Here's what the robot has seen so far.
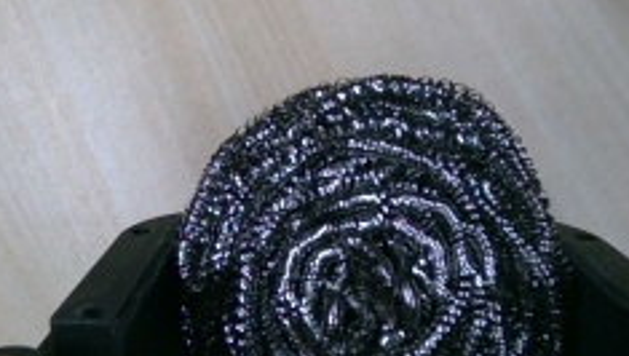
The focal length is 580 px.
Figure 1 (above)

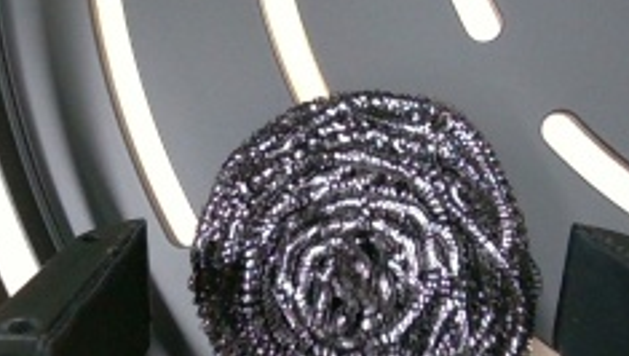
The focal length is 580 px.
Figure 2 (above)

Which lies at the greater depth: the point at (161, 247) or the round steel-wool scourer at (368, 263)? The point at (161, 247) is farther.
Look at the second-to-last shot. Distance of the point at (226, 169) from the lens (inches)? 2.9 inches from the camera.
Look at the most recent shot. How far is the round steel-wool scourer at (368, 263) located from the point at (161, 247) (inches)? Around 2.5 inches.
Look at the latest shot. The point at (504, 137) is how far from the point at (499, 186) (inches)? Estimated: 1.5 inches.
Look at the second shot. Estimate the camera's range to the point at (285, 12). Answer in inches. About 5.4 inches.
